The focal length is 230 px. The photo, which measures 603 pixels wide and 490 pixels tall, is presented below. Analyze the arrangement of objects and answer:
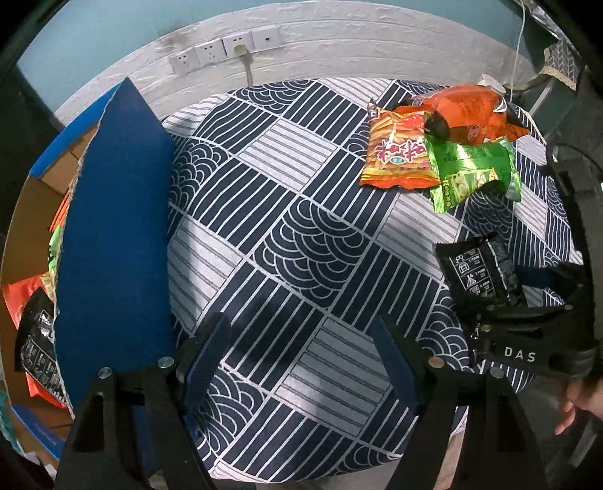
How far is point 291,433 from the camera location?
5.16 inches

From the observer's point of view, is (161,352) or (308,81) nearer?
(161,352)

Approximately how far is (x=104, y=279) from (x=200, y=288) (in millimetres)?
76

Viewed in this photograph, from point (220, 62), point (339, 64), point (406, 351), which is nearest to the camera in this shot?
point (406, 351)

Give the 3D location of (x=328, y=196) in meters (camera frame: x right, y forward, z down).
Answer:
(0.026, 0.200, -0.050)

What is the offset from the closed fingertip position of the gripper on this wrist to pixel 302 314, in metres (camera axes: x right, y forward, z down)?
(0.002, 0.036, 0.009)

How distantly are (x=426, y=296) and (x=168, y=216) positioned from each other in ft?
0.790

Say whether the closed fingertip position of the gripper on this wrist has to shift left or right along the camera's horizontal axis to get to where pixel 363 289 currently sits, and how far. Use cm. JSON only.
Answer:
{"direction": "right", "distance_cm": 5.0}

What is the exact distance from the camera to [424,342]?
0.515 ft

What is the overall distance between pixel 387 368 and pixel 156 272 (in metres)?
0.171

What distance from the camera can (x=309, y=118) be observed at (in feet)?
0.726

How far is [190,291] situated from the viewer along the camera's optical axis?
0.163m

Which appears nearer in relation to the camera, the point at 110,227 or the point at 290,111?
the point at 110,227

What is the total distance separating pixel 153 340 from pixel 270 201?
144 mm

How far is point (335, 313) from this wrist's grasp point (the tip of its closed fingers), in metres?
0.048

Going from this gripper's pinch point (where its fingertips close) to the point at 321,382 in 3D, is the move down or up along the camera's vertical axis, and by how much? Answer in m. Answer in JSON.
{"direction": "down", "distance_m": 0.058}

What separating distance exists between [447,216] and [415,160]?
70 mm

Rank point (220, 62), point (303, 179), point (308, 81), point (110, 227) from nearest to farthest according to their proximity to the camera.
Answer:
point (110, 227) → point (303, 179) → point (308, 81) → point (220, 62)

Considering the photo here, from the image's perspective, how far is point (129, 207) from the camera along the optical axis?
13.2 cm

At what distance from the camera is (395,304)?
0.563 feet

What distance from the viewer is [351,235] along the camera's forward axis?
19.0 cm

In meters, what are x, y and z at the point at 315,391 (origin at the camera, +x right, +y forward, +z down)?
(0.011, 0.146, 0.099)

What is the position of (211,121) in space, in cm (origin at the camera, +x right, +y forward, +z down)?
(-9.7, 21.3, -14.7)

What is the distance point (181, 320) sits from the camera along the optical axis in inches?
6.24

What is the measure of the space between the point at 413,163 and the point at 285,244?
13.2 centimetres

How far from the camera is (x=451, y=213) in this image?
0.200m

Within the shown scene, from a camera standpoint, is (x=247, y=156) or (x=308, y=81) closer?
(x=247, y=156)
